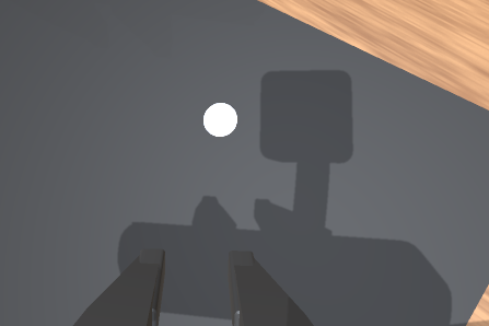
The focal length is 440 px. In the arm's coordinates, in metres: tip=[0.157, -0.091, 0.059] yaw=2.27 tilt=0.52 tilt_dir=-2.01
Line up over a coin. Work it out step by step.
Coin: pixel (220, 119)
Where the gripper would land: (243, 237)
Offset right in the picture: about -0.015 m
Offset up in the picture: about 0.070 m
Picture right, in the arm's axes = (cos(yaw), sin(yaw)) = (cos(2.27), sin(2.27)) = (-0.644, 0.765)
Picture up, in the arm's axes = (-sin(yaw), cos(yaw)) = (-0.765, -0.644)
Move = offset right * picture right + offset up * picture up = -0.015 * (-0.644, 0.765) + 0.070 * (-0.765, -0.644) = (-0.044, -0.057) m
New position = tip + move = (0.157, -0.091) + (-0.044, -0.057) = (0.113, -0.148) m
Distance to move = sqrt((-0.044)^2 + (-0.057)^2) = 0.072 m
Lined up before moving (within 0.02 m)? 0.072 >= 0.02, so no
